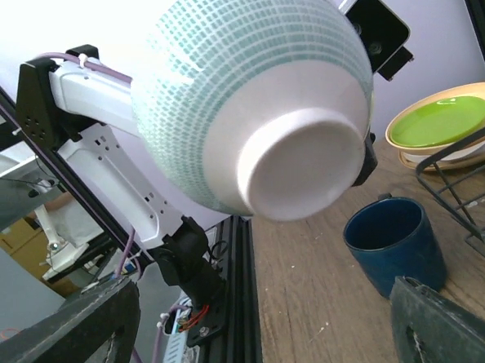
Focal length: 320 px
The gap from the gripper tips to the bowl near (251, 90) is around 66 mm.
The TCP must translate sideways to align with the small dark blue mug, by 153 mm to the right.
Looking down the gripper's axis, the fingertips are behind the small dark blue mug by 253 mm.
